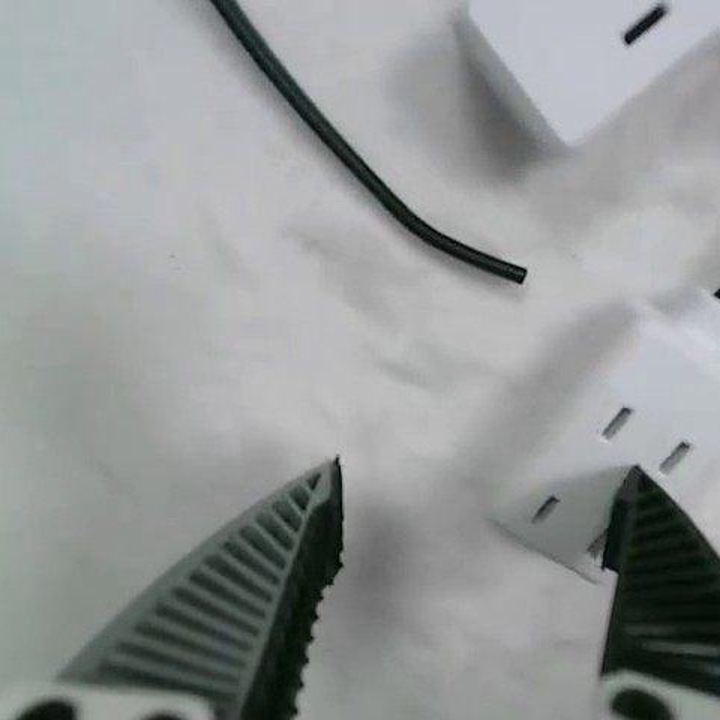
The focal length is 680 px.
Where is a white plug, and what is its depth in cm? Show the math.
Position in the image: (660, 405)
Edges: (577, 390), (701, 480)
Span in pixels = √((701 − 577)² + (480 − 390)²) = 153 px
Real span ≈ 3.1 cm
Distance from the camera = focal length × real span / span in pixels = 680 × 3.1 / 153 = 13.8 cm
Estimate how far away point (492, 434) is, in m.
0.142
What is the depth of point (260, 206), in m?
0.134
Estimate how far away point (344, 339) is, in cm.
14.1
